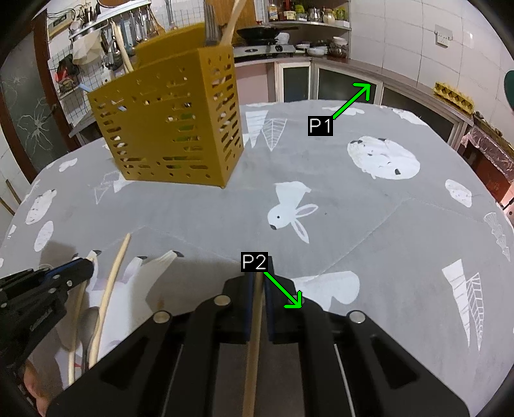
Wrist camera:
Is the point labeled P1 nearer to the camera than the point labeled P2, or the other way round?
The point labeled P2

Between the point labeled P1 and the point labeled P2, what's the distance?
Approx. 1260 mm

